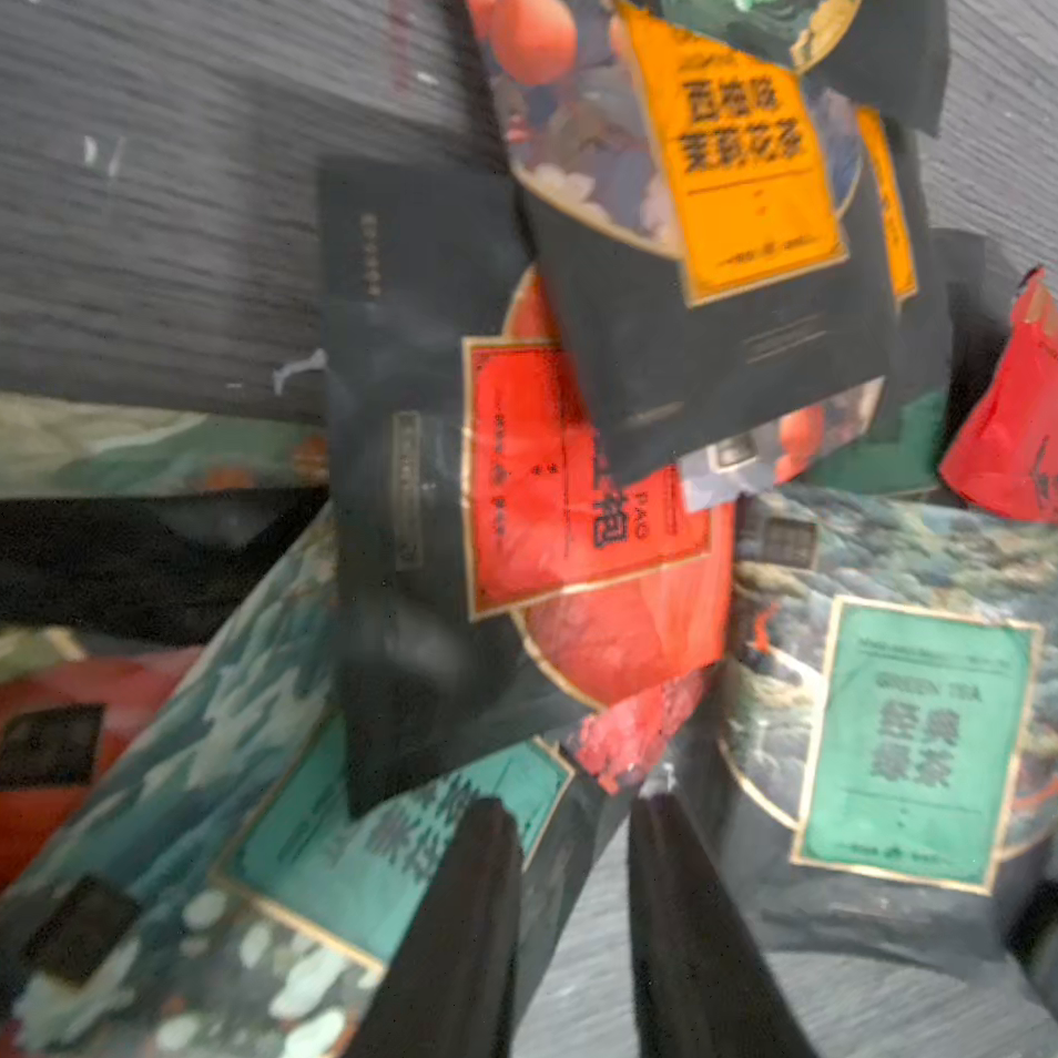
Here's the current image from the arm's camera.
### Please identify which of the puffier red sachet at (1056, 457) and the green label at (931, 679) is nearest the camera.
The green label, it seems.

